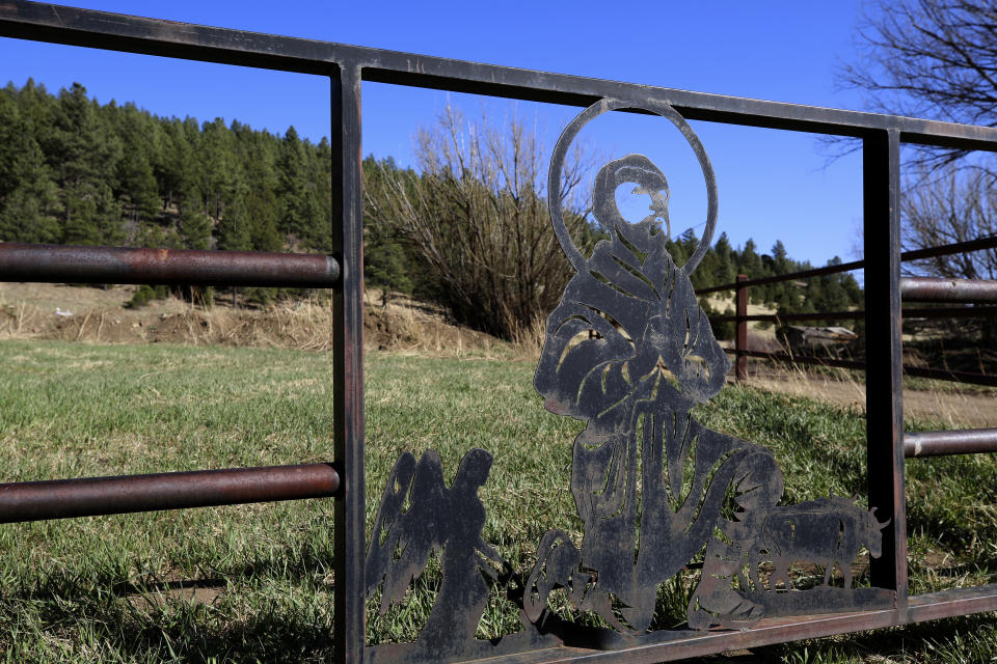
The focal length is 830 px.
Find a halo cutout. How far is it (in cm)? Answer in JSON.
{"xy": [564, 149], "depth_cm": 159.8}
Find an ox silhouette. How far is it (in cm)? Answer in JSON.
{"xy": [816, 538], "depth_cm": 170.7}
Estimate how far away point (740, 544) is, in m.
1.66
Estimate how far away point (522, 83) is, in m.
1.57
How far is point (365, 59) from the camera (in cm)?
149.1
